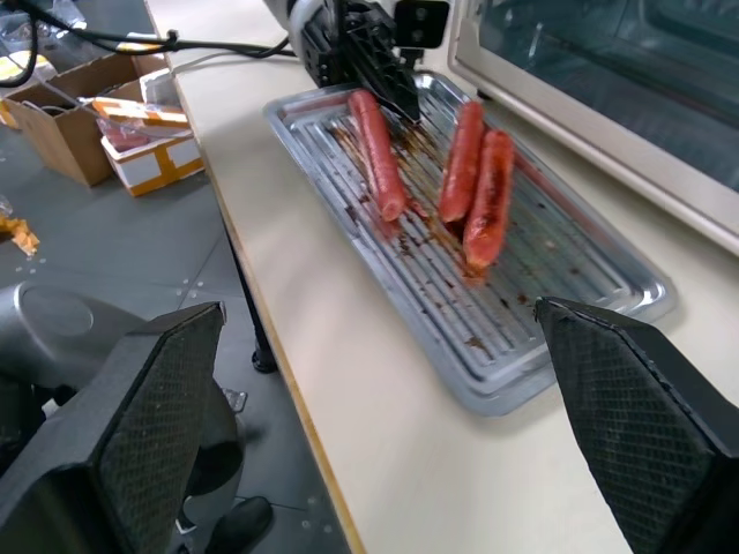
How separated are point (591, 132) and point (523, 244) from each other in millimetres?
98

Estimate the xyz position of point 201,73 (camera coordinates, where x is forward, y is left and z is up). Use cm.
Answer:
(42.0, 15.1, 18.9)

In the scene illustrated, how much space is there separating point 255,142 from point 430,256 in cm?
17.0

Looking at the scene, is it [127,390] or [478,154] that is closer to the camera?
[127,390]

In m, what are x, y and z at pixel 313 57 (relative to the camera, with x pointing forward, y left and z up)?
(0.322, 0.036, 0.156)

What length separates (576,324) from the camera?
0.09 m

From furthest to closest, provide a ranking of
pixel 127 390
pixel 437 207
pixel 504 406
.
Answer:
pixel 437 207
pixel 504 406
pixel 127 390

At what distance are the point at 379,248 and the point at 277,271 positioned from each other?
55 mm

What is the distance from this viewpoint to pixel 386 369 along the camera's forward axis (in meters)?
0.20

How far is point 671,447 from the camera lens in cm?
6.2

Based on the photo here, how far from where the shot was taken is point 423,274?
0.23m

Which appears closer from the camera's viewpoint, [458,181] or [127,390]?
[127,390]

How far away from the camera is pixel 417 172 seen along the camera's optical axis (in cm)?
28.9

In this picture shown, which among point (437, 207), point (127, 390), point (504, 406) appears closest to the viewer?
point (127, 390)

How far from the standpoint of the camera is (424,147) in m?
0.31

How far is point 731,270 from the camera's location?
237 mm

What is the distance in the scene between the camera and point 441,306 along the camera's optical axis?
0.723 ft

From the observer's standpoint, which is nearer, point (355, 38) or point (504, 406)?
point (504, 406)

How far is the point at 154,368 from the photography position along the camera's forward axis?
70 millimetres

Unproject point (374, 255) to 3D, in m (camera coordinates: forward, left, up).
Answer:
(0.240, -0.006, 0.011)

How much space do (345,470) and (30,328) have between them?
0.30 m

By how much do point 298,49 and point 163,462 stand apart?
0.34 m
